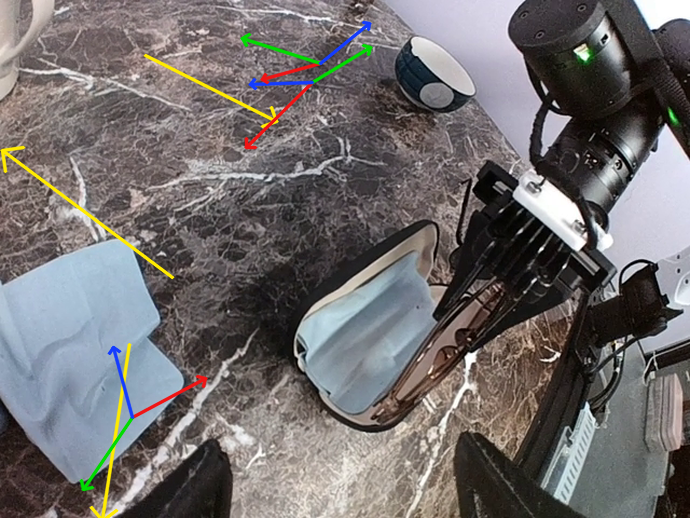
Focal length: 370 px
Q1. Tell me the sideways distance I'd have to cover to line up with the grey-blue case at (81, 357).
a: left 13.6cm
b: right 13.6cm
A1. a: left 13.6cm

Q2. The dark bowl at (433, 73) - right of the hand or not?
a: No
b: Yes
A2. b: Yes

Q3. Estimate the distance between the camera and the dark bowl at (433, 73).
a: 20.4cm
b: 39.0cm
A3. b: 39.0cm

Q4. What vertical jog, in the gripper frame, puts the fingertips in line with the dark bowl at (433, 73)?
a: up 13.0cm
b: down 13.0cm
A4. a: up 13.0cm

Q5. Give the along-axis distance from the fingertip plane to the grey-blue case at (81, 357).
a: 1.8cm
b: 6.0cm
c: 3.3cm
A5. b: 6.0cm

